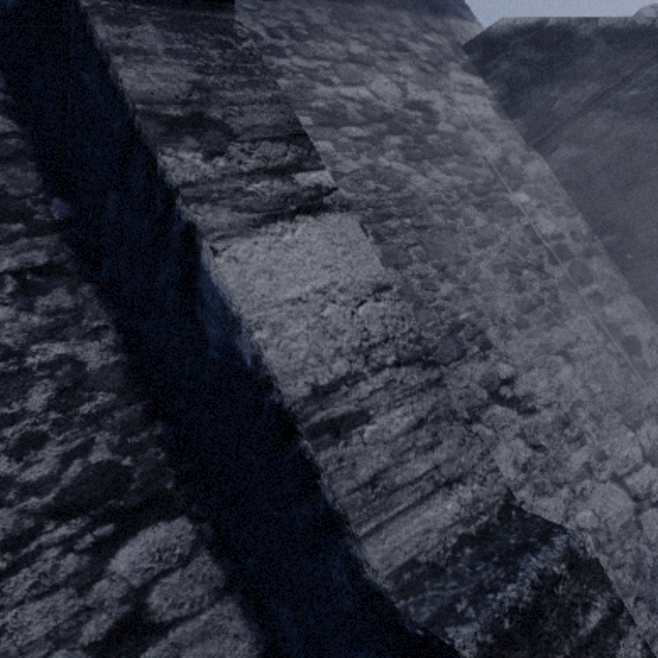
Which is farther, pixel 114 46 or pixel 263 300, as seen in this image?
pixel 114 46

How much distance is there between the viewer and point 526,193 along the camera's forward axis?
4924mm

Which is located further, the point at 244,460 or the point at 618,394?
the point at 618,394

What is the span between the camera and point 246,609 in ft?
7.34

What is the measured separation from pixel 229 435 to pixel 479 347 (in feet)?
7.18

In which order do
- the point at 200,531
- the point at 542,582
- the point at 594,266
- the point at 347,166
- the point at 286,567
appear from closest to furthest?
the point at 542,582 < the point at 286,567 < the point at 200,531 < the point at 347,166 < the point at 594,266

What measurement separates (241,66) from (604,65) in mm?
4332

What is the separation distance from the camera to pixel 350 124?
168 inches

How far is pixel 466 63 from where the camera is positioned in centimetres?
562

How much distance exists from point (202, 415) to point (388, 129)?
3.14 meters

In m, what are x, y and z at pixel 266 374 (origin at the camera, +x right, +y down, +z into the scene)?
(-0.19, 0.15, 1.66)

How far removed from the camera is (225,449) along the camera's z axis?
2069 mm

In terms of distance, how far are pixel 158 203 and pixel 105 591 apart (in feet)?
4.87

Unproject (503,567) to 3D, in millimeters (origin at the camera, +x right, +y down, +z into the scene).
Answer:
(508, 694, 1490)

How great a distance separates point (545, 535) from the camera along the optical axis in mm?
1600

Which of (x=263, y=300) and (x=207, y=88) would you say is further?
(x=207, y=88)

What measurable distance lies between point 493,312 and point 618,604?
8.53 ft

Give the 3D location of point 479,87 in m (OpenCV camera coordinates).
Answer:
(1.50, -2.36, 5.50)

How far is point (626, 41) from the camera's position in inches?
200

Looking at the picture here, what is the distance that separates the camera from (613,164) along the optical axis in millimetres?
5082

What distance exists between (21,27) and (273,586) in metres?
2.67

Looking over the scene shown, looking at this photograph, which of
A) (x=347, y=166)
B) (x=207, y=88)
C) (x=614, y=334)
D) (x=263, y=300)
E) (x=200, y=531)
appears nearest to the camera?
(x=263, y=300)

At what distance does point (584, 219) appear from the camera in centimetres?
517
